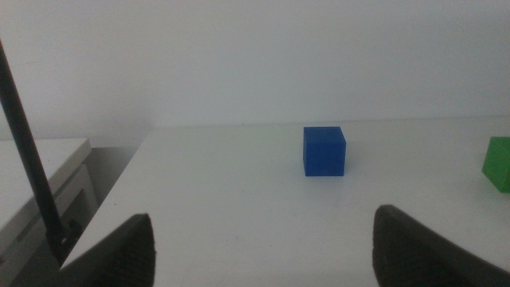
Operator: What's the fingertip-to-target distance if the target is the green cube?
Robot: 42.2 cm
